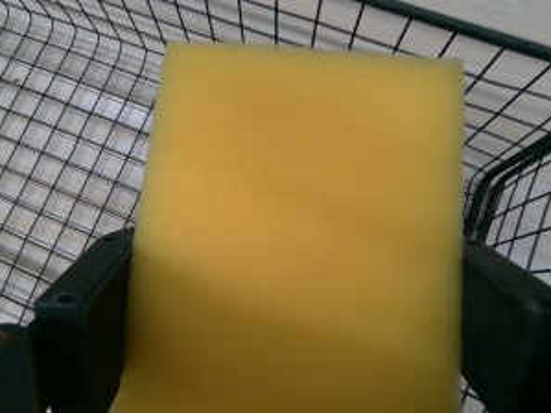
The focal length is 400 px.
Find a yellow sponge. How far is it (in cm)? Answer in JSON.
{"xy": [297, 249], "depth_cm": 8.1}
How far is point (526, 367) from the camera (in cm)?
6.4
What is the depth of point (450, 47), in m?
0.18
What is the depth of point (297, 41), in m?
0.19
